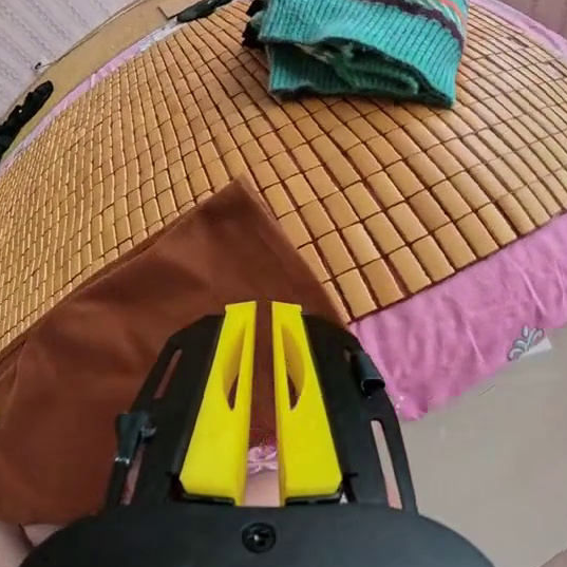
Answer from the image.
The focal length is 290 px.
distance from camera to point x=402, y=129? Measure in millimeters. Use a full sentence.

Looking through the camera, point x=402, y=129 is about 255mm away.

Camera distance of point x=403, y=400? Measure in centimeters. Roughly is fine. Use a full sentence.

The depth of point x=403, y=400 is 20cm.

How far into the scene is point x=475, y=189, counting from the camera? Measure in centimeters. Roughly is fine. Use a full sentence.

From the lens, point x=475, y=189 is about 22cm away.

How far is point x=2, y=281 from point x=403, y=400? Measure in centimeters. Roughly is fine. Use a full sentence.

Taking depth into account, point x=2, y=281 and point x=403, y=400 are 63cm apart.

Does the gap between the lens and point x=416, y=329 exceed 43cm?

no

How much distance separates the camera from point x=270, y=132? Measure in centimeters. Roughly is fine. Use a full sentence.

From the lens, point x=270, y=132 is about 30cm away.

